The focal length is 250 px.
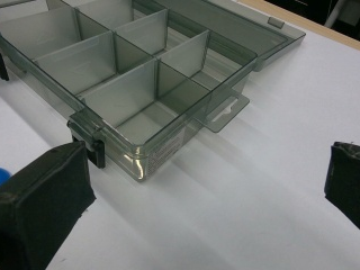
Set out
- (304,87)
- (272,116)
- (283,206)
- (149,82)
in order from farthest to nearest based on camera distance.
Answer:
(304,87)
(272,116)
(149,82)
(283,206)

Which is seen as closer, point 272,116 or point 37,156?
point 37,156

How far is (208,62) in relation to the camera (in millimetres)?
228

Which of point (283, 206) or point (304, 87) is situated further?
point (304, 87)

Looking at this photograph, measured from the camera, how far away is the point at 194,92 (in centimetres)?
16.5

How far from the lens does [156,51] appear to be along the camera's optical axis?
243 mm

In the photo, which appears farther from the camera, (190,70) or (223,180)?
(190,70)

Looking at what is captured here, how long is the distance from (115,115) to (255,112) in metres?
0.116

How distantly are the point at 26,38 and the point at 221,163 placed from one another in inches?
6.98

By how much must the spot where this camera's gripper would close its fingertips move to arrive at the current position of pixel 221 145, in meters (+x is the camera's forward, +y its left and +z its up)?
(0.070, -0.019, -0.002)

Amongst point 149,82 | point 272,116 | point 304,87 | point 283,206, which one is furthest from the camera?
point 304,87

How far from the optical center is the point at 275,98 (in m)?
0.223

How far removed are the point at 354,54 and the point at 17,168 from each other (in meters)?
0.359

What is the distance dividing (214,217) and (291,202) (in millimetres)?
53

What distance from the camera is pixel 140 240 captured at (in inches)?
5.29

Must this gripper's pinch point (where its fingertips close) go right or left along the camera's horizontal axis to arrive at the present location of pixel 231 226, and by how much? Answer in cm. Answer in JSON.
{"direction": "right", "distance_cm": 1.9}

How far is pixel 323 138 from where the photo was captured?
0.196 m

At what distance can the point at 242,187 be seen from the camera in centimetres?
16.2

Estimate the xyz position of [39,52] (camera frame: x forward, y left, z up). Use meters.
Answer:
(0.205, 0.116, 0.069)

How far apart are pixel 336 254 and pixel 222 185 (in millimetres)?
76

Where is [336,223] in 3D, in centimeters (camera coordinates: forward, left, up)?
(15.2, -9.9, -5.6)

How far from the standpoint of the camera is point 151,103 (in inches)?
7.79

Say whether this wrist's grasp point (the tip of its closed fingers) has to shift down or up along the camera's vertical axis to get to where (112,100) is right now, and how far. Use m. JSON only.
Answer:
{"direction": "up", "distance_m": 0.029}

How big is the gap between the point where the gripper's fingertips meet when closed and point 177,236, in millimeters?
58

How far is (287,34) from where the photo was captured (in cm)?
29.9

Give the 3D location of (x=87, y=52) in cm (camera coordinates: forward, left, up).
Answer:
(18.3, 6.9, 6.2)

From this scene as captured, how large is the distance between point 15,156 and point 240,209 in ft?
0.485
